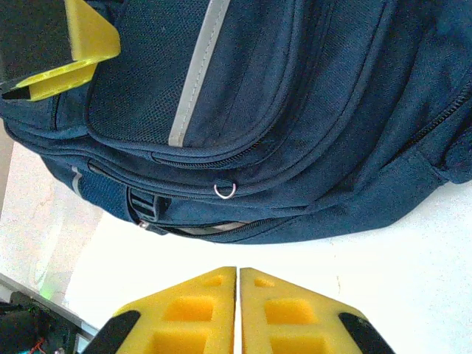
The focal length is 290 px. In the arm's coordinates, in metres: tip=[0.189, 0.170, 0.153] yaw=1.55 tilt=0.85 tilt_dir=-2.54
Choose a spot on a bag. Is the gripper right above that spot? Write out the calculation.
Bag: pixel (245, 121)
Going straight down, the gripper lands at: (346, 254)
Offset right in the image ≈ -0.018 m
Offset up in the image ≈ 0.069 m
Image right, in the arm's axes = (cos(yaw), sin(yaw)) = (cos(1.55), sin(1.55)) = (0.021, 1.000)
Image up, in the arm's axes = (-sin(yaw), cos(yaw)) = (-1.000, 0.021)
Move = offset right × image right + offset up × image up = -0.018 × (0.021, 1.000) + 0.069 × (-1.000, 0.021) = (-0.069, -0.017) m
New position = tip + move = (0.189, 0.170) + (-0.069, -0.017) = (0.120, 0.153) m
Distance to move = √((-0.069)² + (-0.017)²) = 0.071 m
Lined up (within 0.02 m)? 0.071 ≥ 0.02, so no
